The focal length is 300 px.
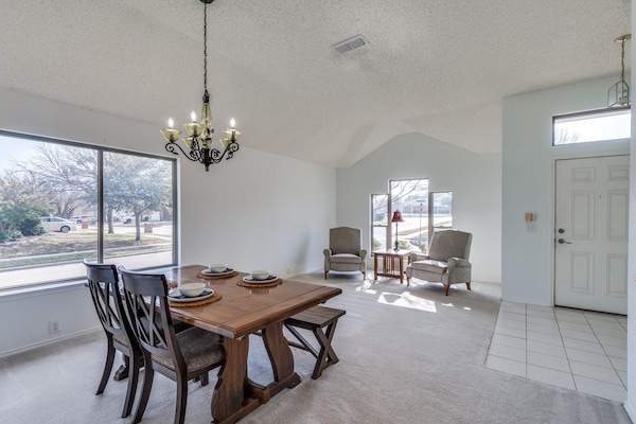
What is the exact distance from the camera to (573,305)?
3.98 m

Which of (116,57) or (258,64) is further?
(258,64)

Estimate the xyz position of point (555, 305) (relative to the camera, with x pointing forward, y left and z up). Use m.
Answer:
(4.07, -3.15, -1.25)

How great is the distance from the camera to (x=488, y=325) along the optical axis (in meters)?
3.49

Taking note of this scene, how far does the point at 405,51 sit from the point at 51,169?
3.94 meters

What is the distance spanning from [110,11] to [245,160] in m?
2.80

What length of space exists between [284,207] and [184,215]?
220 centimetres

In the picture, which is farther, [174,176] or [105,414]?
[174,176]

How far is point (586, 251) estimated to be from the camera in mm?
3923

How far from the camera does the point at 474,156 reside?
585 cm

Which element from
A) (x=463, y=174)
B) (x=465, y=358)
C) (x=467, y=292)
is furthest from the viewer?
(x=463, y=174)

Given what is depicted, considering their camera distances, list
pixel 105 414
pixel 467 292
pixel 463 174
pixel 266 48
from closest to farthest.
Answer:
pixel 105 414 < pixel 266 48 < pixel 467 292 < pixel 463 174

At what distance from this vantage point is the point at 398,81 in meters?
3.94

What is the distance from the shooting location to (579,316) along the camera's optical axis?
12.2 feet

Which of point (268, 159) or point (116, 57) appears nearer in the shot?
point (116, 57)

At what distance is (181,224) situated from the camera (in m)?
4.19

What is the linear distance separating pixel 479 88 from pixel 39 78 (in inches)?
193

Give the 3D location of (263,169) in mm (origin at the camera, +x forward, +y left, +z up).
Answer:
(5573, 1005, 785)

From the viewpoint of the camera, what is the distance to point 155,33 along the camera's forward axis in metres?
2.87

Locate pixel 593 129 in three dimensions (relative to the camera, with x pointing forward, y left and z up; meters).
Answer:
(3.89, -3.45, 1.03)

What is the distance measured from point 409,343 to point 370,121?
12.3 feet

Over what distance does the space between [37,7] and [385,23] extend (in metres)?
2.85

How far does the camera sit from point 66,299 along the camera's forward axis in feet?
10.3
